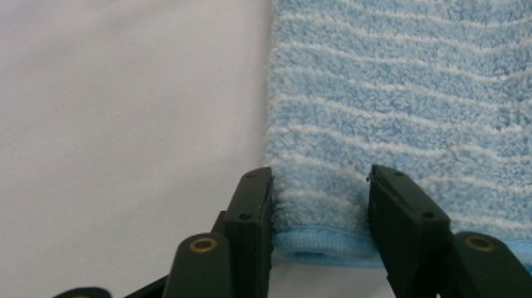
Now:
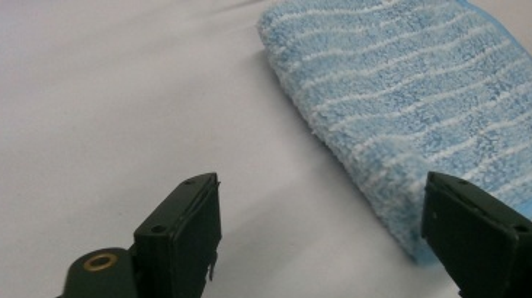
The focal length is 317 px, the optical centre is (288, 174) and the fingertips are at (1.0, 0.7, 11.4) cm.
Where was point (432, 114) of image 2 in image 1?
[407, 102]
